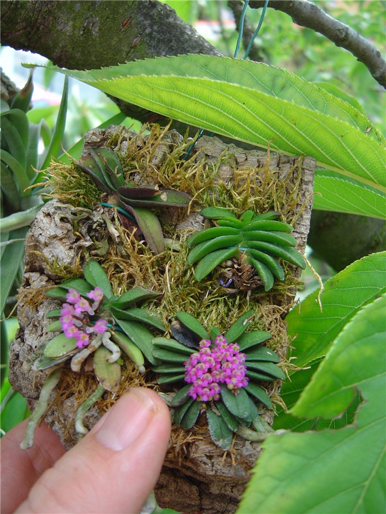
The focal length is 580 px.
[request] Check the length of the dark purple orchid leaf at pixel 159,199. [inches]
[reply] 0.7
[request] What is the maximum extent of the miniature orchid plant at pixel 94,336, in inches?
[reply] 1.8
[request] I need the width of the miniature orchid plant at pixel 94,336. [inches]
[reply] 1.1
[request] Before the grasp: does the mounted orchid at pixel 218,376 fit within a 3 in grip aperture? Answer yes or no.
[reply] Yes
